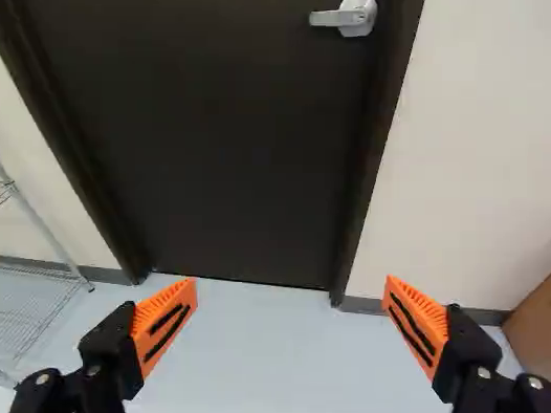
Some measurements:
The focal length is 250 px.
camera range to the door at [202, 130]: 77.8cm.
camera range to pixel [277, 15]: 59.3cm.
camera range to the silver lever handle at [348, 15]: 54.0cm.
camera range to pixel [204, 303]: 106.3cm.
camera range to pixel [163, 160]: 86.3cm.
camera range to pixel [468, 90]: 56.0cm.
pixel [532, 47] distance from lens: 49.7cm.
